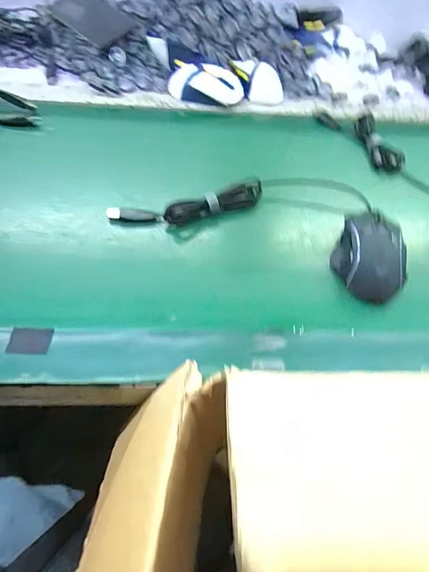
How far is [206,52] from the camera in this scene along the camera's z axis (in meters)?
0.612

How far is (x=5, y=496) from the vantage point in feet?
1.344

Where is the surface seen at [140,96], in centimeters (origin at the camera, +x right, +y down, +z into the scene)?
(-11.1, -29.5, 58.9)

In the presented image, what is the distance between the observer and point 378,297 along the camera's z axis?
1.112 ft

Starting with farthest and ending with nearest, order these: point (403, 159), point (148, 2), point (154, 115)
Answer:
point (148, 2)
point (154, 115)
point (403, 159)

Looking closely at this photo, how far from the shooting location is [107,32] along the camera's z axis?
648mm

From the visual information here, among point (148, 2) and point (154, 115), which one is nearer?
point (154, 115)

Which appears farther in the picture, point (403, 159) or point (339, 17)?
point (339, 17)

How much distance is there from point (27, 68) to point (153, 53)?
214mm

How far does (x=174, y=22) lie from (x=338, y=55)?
11.75 inches

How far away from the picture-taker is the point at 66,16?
2.207 ft

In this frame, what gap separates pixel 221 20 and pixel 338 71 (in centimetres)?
21.9

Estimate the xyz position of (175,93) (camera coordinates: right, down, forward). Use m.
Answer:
(-0.057, -0.304, 0.591)

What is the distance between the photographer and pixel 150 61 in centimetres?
60.5

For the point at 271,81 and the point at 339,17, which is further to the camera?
the point at 339,17

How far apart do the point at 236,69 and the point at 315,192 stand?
298 mm

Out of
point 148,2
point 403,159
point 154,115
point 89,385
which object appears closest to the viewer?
point 89,385

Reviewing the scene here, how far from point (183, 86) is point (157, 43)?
76mm

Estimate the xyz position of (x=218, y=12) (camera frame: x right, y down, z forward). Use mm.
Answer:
(13, -458, 628)

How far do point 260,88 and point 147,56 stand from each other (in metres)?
0.187

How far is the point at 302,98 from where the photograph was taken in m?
0.584

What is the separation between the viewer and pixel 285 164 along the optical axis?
556 millimetres

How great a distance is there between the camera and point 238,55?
0.604m
